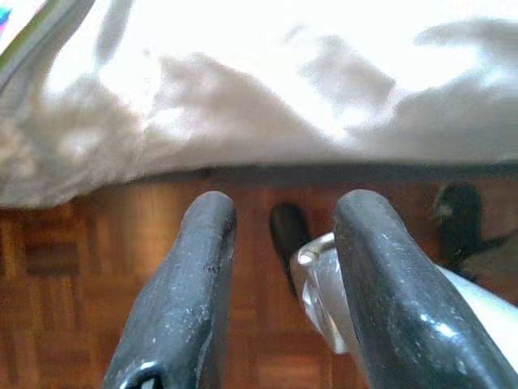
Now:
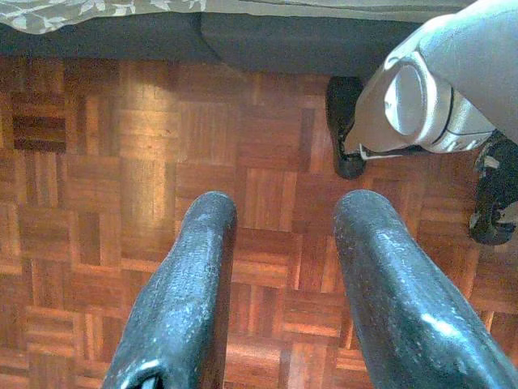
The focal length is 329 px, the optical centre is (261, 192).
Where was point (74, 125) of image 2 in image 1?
[86, 247]
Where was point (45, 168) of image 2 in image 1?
[60, 293]
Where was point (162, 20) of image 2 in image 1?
[171, 177]
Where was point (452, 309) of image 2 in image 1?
on the gripper
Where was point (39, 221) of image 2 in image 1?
[57, 346]
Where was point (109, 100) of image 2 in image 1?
[119, 220]
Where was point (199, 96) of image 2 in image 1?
hidden
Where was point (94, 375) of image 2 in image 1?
out of view
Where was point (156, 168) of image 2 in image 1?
hidden
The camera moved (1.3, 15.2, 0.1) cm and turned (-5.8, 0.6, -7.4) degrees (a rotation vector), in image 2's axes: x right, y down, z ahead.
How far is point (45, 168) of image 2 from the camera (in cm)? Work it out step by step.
Match in image 1: (60, 293)
Lens distortion: small
Corrected for the turn = (60, 293) rotated by (5.8, -0.6, 7.4) degrees = (51, 232)
Shift in y = 232 − 168 = 64 px
Pixels from centre = 232 − 192 = 40 px
Depth = (focal length × move down − pixels from centre × move ahead) ÷ shift = (329 × 15.2 − 40 × 0.1) ÷ 64 = (5000.8 − 4) ÷ 64 = 4996.8 ÷ 64 = 78.1 cm
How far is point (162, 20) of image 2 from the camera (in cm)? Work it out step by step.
Match in image 1: (171, 177)
Lens distortion: small
Corrected for the turn = (171, 177) rotated by (5.8, -0.6, 7.4) degrees = (171, 131)
Shift in y = 131 − 20 = 111 px
Pixels from centre = 131 − 192 = -61 px
Depth = (focal length × move down − pixels from centre × move ahead) ÷ shift = (329 × 15.2 − (-61) × 0.1) ÷ 111 = (5000.8 − (-6.1)) ÷ 111 = 5006.9 ÷ 111 = 45.1 cm
